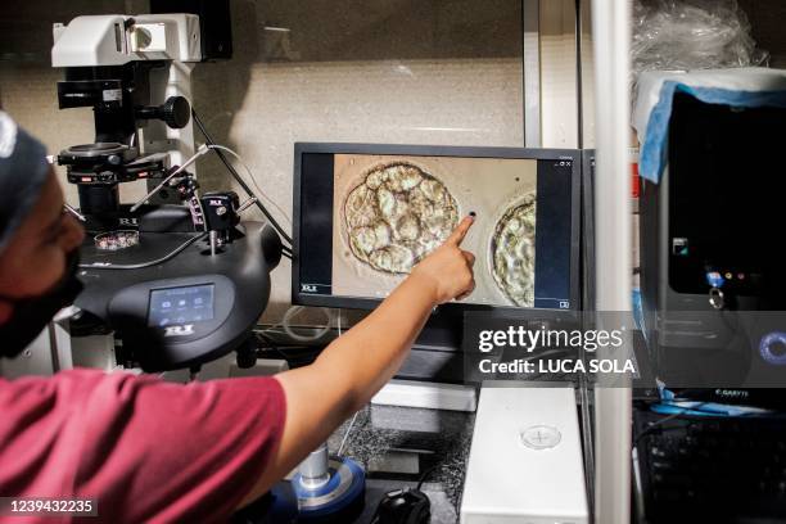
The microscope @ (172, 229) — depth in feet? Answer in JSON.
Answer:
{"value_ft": 6.7}
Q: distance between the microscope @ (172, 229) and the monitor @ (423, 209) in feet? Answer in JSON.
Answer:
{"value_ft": 1.4}
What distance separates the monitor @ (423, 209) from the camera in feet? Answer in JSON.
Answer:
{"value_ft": 6.7}
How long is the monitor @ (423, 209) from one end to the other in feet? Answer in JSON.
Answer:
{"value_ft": 1.6}
